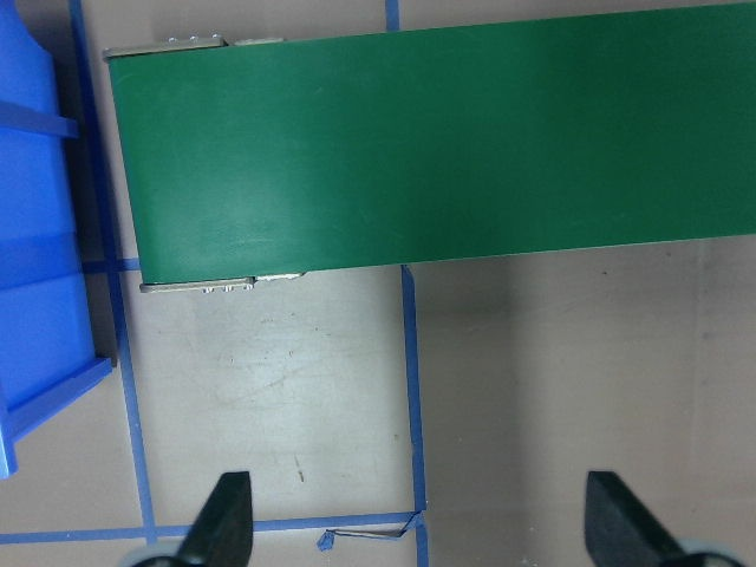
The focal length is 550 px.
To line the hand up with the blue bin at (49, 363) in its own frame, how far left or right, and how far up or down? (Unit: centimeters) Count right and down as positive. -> -24.9, 2.3
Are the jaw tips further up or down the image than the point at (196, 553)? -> up
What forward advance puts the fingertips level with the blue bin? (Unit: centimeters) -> 22.3
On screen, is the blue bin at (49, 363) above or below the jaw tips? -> above
